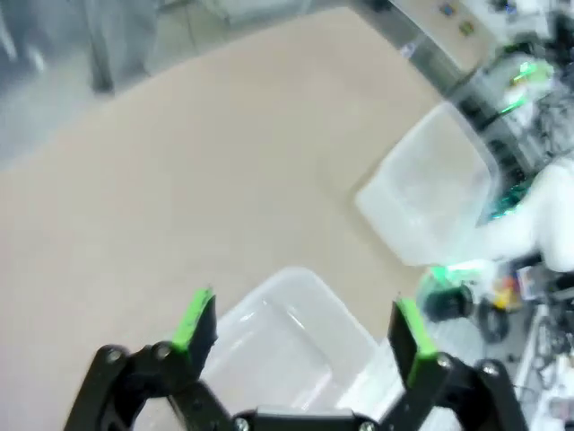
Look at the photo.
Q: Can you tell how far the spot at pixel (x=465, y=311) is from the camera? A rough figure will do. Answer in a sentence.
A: The camera sees the spot at pixel (x=465, y=311) at a depth of 68 centimetres.
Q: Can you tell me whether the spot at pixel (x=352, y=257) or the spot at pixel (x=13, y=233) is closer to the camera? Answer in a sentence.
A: The nearer to the camera, of the spot at pixel (x=352, y=257) and the spot at pixel (x=13, y=233), is the spot at pixel (x=13, y=233).
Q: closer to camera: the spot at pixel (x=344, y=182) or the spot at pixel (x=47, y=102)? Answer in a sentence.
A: Between the spot at pixel (x=344, y=182) and the spot at pixel (x=47, y=102), the lens is nearest to the spot at pixel (x=344, y=182).
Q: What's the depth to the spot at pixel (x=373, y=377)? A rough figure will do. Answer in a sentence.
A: The spot at pixel (x=373, y=377) is at a depth of 48 centimetres.
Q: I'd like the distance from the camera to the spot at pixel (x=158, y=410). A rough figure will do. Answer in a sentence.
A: The spot at pixel (x=158, y=410) lies at roughly 34 centimetres from the camera.
